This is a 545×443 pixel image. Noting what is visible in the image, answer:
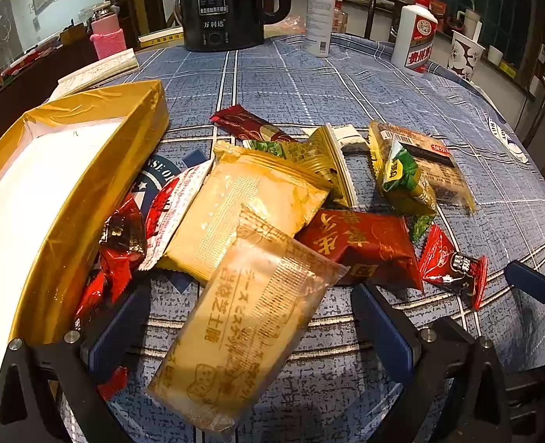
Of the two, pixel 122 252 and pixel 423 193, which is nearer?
pixel 122 252

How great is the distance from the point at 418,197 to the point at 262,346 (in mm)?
111

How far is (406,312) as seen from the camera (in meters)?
0.11

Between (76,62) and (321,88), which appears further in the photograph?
(76,62)

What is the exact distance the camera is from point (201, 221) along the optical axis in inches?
3.91

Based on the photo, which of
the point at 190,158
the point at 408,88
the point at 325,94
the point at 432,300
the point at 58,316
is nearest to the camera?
the point at 58,316

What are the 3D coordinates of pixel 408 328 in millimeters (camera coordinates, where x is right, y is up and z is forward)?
(51, -39, 72)

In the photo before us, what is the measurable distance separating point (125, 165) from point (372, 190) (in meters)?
0.17

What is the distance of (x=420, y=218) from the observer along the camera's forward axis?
125 mm

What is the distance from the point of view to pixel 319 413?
0.08 metres

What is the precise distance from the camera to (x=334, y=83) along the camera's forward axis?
0.26 m

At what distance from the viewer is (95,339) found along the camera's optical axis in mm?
57

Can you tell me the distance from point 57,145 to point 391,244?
1.003ft

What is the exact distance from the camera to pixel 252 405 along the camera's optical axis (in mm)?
72

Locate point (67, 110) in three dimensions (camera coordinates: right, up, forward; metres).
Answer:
(-0.225, 0.123, 0.173)

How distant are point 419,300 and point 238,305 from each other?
0.342ft

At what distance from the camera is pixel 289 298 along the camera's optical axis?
0.259ft

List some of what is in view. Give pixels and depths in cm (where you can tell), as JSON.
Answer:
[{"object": "pale cracker packet", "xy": [239, 333], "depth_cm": 7.5}, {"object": "kettle", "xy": [223, 1]}, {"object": "table", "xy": [340, 87], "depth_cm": 25.7}, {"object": "gold box", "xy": [106, 177], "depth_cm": 11.2}]
